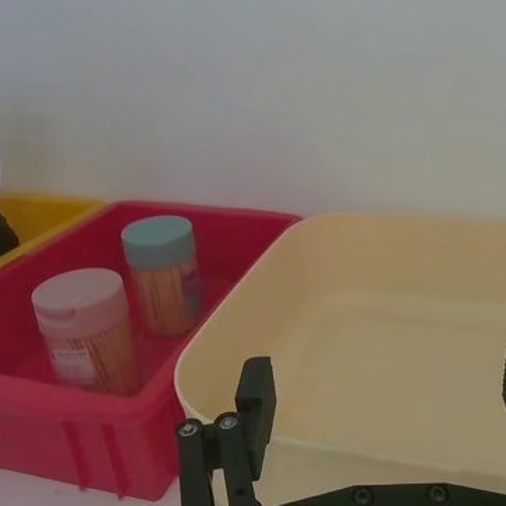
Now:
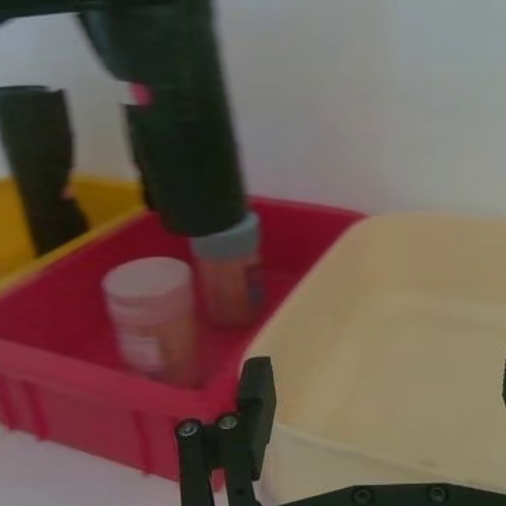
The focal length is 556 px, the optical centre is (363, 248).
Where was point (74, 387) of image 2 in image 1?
[3, 404]
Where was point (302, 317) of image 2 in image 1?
[237, 320]
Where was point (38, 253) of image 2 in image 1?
out of view
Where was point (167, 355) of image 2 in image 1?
[100, 366]
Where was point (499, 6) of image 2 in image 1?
[417, 10]
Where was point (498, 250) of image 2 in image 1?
[430, 245]
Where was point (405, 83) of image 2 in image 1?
[332, 87]
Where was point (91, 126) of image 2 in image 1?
[16, 140]
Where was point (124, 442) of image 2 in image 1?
[59, 456]
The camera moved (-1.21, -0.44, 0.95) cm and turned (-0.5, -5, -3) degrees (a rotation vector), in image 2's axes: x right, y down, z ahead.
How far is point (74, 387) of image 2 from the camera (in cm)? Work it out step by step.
Same point in image 1: (3, 404)
Lens distortion: too large to triangulate
Estimated depth ≈ 26.9 cm
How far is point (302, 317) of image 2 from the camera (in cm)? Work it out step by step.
Same point in image 1: (237, 320)
Lens distortion: small
Corrected for the turn = (237, 320) rotated by (0.5, 5, 3) degrees = (284, 309)
Disparity in x = 284 − 302 = -18 px
Pixels from centre = 284 − 363 = -79 px
Depth = (focal length × move right − pixels from centre × move ahead) ÷ disparity = (556 × (-1.21) − (-79) × 0.95) ÷ (-18) = (-672.76 − (-75.05)) ÷ (-18) = -597.71 ÷ (-18) = 33.2 cm
